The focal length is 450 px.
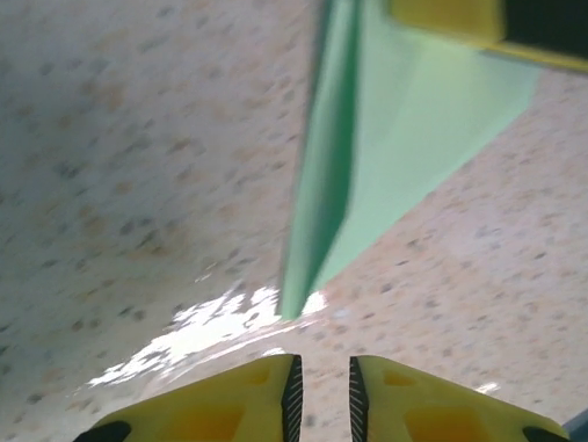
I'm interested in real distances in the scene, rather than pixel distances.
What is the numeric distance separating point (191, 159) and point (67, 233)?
0.03 m

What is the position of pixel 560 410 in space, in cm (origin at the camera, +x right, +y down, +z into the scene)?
(13.8, 9.8, 22.6)

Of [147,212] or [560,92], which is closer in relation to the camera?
[147,212]

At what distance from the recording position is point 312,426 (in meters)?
0.15

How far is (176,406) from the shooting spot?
0.07 metres

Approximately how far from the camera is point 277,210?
0.13 meters

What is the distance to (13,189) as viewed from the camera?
3.75 inches

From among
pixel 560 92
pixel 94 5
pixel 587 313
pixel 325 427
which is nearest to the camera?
pixel 94 5

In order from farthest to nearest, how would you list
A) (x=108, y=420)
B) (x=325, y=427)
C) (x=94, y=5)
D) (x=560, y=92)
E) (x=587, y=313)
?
(x=587, y=313)
(x=560, y=92)
(x=325, y=427)
(x=94, y=5)
(x=108, y=420)

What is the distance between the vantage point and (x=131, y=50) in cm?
10.1

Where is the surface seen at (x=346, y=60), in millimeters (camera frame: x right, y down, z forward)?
(15, -46, 128)

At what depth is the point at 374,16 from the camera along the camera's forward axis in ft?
0.43

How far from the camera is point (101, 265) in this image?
0.348ft

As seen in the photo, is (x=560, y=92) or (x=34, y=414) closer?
(x=34, y=414)

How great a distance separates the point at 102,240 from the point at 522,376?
0.623 feet

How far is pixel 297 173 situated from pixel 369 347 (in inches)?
2.59

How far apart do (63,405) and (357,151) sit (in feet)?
0.33

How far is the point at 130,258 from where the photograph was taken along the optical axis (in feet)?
0.36

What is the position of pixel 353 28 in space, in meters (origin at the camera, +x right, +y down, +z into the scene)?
(0.017, -0.055, 0.127)

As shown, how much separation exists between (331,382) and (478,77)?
0.12m

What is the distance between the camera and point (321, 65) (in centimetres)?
12.4

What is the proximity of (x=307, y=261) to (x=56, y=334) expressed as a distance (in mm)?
66

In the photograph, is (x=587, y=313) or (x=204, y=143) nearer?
(x=204, y=143)
